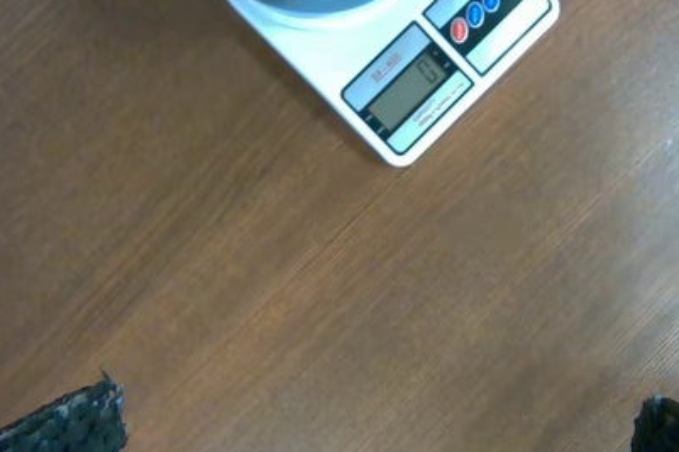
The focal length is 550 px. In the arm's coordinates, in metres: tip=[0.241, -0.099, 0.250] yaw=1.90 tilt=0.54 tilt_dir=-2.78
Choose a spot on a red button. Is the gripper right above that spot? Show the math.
Red button: pixel (459, 29)
Going straight down, the gripper lands at: (391, 315)
Offset right in the picture ≈ 0.041 m
Offset up in the picture ≈ 0.182 m
Picture right, in the arm's axes = (cos(yaw), sin(yaw)) = (cos(1.90), sin(1.90)) = (-0.323, 0.946)
Picture up, in the arm's axes = (-sin(yaw), cos(yaw)) = (-0.946, -0.323)
Move = offset right × picture right + offset up × picture up = 0.041 × (-0.323, 0.946) + 0.182 × (-0.946, -0.323) = (-0.185, -0.020) m
New position = tip + move = (0.241, -0.099) + (-0.185, -0.020) = (0.056, -0.119) m
Length of the move = √((-0.185)² + (-0.020)²) = 0.186 m
Lined up (within 0.02 m)? 0.186 ≥ 0.02, so no
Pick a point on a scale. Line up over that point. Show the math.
Scale: pixel (403, 58)
Going straight down, the gripper lands at: (391, 315)
Offset right in the picture ≈ 0.005 m
Offset up in the picture ≈ 0.161 m
Picture right, in the arm's axes = (cos(yaw), sin(yaw)) = (cos(1.90), sin(1.90)) = (-0.323, 0.946)
Picture up, in the arm's axes = (-sin(yaw), cos(yaw)) = (-0.946, -0.323)
Move = offset right × picture right + offset up × picture up = 0.005 × (-0.323, 0.946) + 0.161 × (-0.946, -0.323) = (-0.154, -0.047) m
New position = tip + move = (0.241, -0.099) + (-0.154, -0.047) = (0.087, -0.146) m
Length of the move = √((-0.154)² + (-0.047)²) = 0.161 m
Lined up before the move (within 0.02 m)? 0.161 ≥ 0.02, so no
